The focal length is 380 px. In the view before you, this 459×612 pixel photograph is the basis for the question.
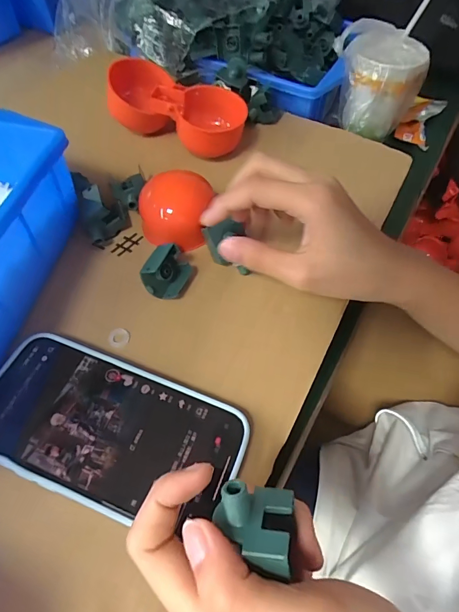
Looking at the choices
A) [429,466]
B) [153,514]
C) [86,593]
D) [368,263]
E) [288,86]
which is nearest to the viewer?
[153,514]

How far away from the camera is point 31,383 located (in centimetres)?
22.6

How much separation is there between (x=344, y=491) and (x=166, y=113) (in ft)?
1.23

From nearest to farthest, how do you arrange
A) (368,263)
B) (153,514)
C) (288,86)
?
(153,514) < (368,263) < (288,86)

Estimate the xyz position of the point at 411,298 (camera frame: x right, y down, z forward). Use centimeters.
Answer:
(11.6, -0.5, 24.4)

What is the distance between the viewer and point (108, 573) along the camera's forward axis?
186mm

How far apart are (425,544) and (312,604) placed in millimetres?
198

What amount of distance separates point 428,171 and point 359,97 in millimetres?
192

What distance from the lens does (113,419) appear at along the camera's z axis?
217mm

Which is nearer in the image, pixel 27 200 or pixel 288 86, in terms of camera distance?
pixel 27 200

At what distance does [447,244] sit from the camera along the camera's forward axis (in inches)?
26.71

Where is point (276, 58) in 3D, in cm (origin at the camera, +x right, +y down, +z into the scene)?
(4.9, -25.9, 40.3)

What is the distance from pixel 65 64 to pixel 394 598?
2.302ft

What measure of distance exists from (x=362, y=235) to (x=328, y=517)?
0.25m

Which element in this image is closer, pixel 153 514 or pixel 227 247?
pixel 153 514

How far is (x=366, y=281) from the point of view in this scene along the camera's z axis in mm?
235

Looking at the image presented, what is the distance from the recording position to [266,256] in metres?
0.24

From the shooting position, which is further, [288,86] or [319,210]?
[288,86]

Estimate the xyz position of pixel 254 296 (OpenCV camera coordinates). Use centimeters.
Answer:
(1.8, -0.7, 27.1)

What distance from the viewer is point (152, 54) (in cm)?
39.2

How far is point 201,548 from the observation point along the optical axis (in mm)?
127

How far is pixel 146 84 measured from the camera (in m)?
0.36
